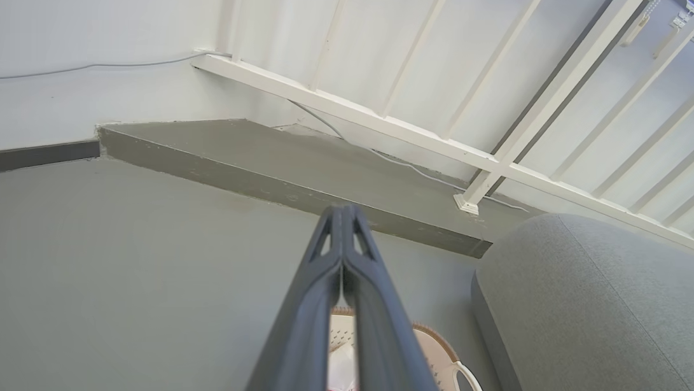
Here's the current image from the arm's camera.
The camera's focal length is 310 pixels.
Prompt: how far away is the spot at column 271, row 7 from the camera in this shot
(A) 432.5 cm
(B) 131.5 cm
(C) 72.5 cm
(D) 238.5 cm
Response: C

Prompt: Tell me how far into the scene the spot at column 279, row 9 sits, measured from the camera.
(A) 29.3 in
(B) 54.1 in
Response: A

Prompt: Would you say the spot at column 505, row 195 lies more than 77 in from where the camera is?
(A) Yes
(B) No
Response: B

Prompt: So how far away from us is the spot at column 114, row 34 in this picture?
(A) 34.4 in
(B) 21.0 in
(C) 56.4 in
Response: B

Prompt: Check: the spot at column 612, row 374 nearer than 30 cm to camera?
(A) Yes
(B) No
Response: B

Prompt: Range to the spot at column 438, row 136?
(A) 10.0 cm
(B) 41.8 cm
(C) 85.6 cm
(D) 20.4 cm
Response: C

